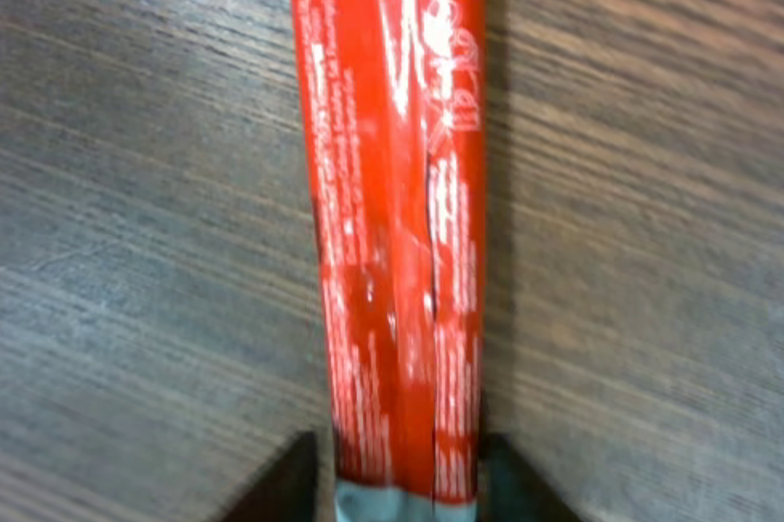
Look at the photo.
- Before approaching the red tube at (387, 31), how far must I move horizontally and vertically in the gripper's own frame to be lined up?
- 0.1 in left; 2.8 in up
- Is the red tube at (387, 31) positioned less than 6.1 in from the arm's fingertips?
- yes
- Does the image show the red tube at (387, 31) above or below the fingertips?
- above
